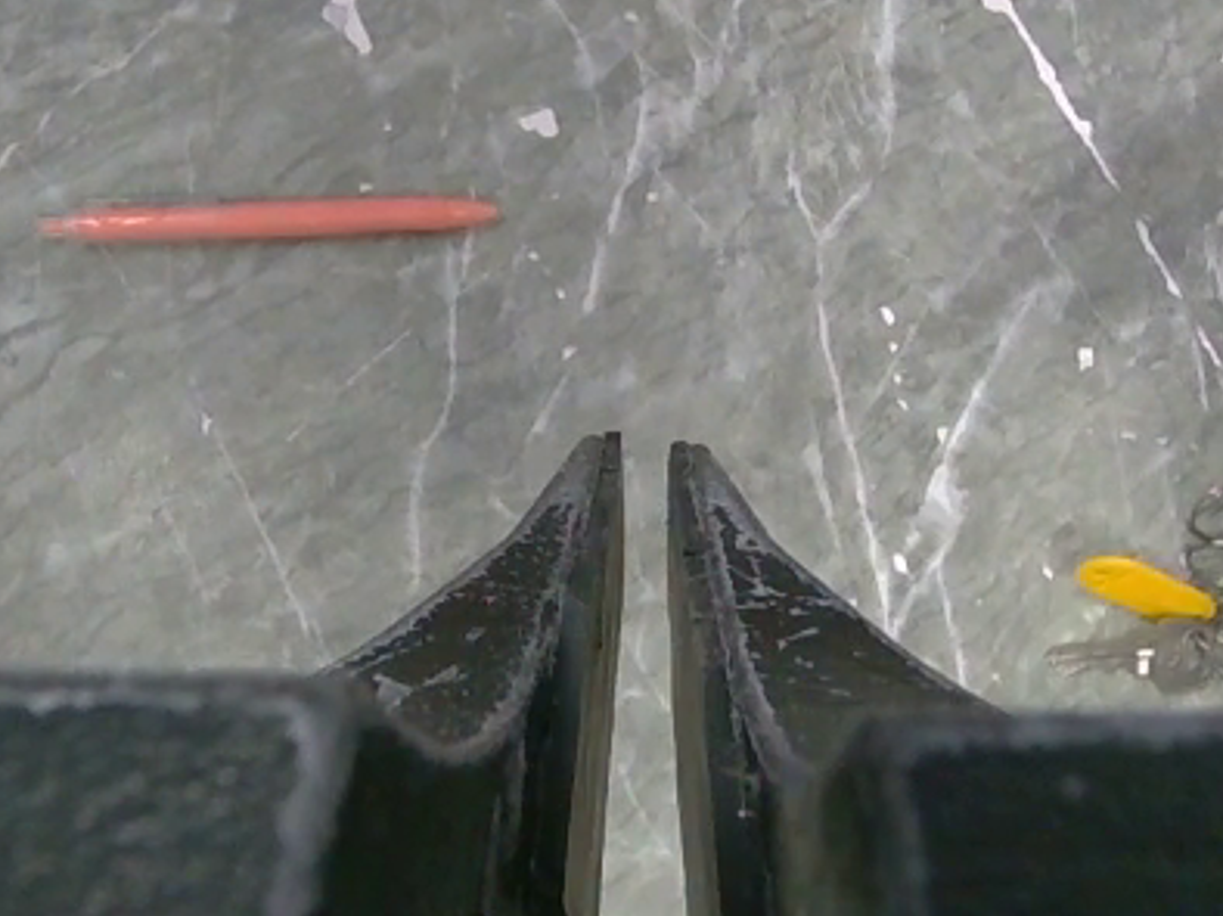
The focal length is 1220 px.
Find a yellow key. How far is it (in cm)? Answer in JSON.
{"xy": [1131, 585], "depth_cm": 38.9}
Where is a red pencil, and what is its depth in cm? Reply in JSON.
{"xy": [268, 215], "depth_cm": 39.4}
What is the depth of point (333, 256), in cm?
40.0
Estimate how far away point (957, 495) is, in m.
0.398
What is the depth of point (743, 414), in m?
0.398
